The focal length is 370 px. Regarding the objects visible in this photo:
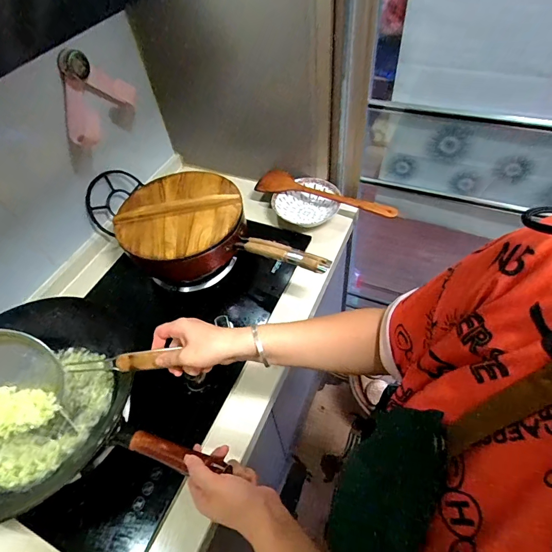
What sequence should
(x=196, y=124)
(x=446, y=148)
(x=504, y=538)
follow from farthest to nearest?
(x=196, y=124) > (x=446, y=148) > (x=504, y=538)

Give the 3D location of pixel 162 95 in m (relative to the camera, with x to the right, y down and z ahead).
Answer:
(-0.337, -0.540, 1.100)

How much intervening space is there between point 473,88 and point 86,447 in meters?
0.966

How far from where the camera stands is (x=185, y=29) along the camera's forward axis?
898 mm

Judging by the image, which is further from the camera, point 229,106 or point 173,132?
point 173,132

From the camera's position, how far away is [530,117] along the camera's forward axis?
74.8cm

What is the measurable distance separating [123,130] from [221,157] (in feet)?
1.111

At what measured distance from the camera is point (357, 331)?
476 millimetres

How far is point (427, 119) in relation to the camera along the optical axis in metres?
0.815

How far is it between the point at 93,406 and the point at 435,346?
56.5 centimetres

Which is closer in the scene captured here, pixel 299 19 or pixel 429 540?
pixel 429 540

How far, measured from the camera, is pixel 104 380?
2.125 ft

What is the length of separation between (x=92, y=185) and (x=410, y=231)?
53.63 inches

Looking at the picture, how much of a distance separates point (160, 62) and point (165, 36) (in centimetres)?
8.0

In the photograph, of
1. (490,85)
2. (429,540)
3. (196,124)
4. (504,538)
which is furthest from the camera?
(196,124)

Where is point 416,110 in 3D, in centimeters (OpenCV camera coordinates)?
(30.9, -36.2, 81.0)

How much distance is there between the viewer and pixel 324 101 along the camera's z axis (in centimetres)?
88.6

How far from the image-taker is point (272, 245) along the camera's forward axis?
723mm

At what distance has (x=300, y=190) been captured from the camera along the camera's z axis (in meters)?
0.969

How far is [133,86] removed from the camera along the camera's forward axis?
949 millimetres

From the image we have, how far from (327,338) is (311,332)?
2.3cm

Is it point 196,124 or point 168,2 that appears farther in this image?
point 196,124

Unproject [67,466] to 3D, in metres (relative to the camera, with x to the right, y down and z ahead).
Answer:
(-0.314, 0.286, 0.555)
